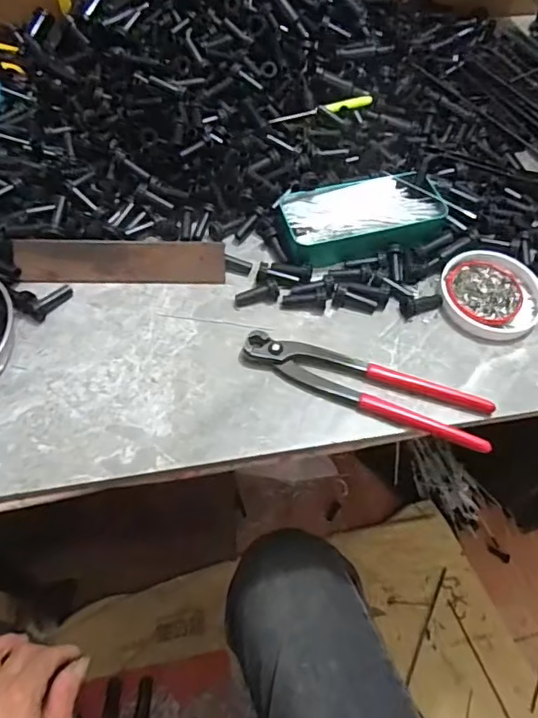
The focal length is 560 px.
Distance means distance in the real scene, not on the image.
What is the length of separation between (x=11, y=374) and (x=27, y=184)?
20.1 cm

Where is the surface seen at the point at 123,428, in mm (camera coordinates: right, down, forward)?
(-109, 51, 429)

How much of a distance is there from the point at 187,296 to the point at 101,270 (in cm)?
8.2

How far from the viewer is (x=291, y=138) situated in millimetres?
562

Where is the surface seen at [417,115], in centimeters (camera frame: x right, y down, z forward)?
(16.8, -27.5, 61.6)

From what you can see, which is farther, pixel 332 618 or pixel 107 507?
pixel 107 507

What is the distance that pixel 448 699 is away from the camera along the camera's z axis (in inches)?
41.56

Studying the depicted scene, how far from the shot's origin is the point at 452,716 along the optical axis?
3.428ft

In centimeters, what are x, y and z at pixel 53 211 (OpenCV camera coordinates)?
(-19.5, -13.4, 50.3)

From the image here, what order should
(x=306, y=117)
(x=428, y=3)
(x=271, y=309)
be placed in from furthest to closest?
(x=428, y=3)
(x=306, y=117)
(x=271, y=309)

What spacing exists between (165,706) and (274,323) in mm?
856

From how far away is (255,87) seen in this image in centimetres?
58.2

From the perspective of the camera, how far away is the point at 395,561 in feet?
3.795

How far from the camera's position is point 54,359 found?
1.505 feet

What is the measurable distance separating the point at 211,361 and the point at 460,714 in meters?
0.936

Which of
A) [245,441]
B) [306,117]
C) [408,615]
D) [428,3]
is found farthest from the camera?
[408,615]

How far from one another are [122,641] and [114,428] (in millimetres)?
817

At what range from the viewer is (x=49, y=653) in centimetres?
49.5

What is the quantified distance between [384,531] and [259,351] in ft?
2.771

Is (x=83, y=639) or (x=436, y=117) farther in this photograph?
(x=83, y=639)

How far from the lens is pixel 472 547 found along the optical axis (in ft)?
3.867

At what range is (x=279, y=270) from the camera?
1.644ft

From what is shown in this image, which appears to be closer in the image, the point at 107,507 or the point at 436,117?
the point at 436,117
